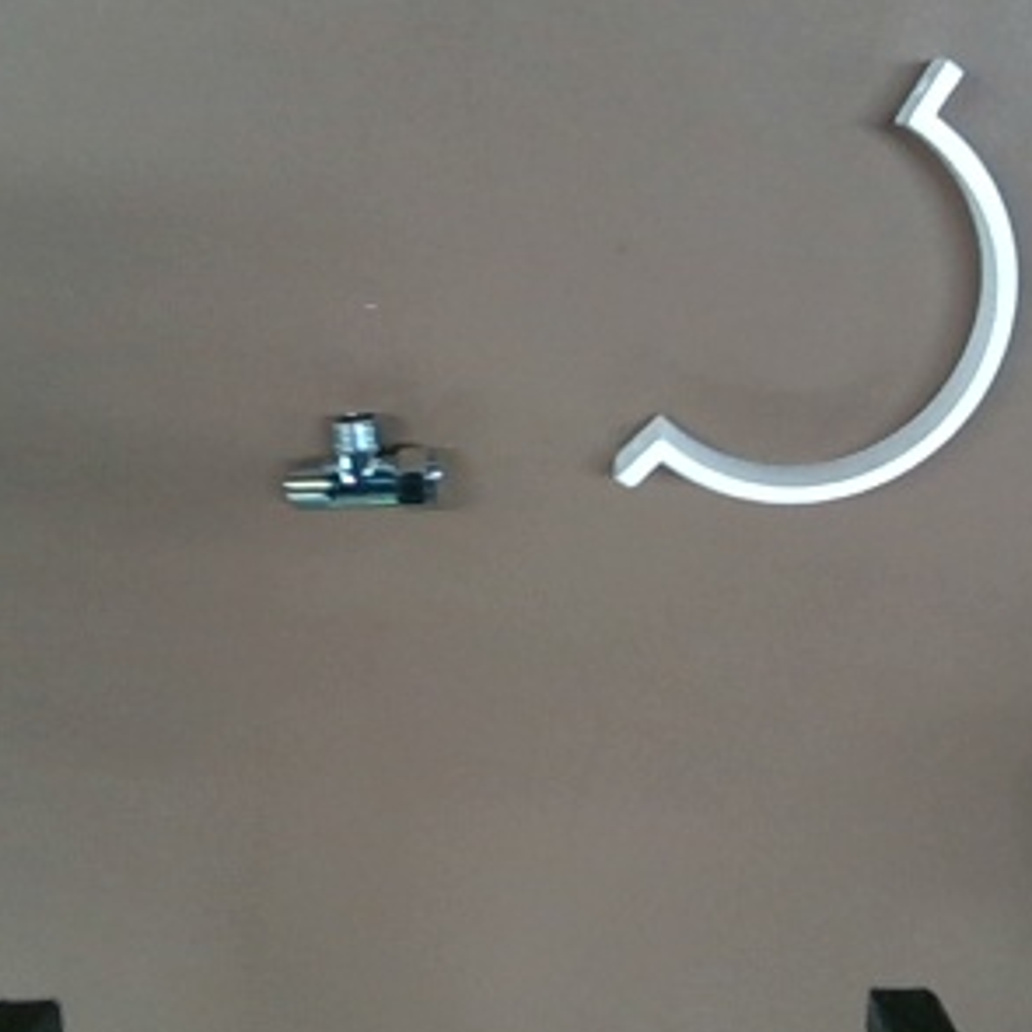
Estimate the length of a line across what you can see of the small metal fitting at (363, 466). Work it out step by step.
True span ≈ 3.6 cm
Endpoints: (363, 414), (363, 505)
Span in the image = 505 - 414 = 91 px
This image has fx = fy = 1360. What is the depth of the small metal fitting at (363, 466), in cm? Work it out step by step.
Distance from the camera = focal length × true span / span in the image = 1360 × 3.6 / 91 = 53.8 cm
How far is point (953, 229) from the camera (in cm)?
51.1
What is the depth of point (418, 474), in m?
0.535
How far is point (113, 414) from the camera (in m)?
0.544
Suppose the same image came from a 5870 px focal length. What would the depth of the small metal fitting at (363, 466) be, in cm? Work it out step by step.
Distance from the camera = focal length × true span / span in the image = 5870 × 3.6 / 91 = 232.2 cm
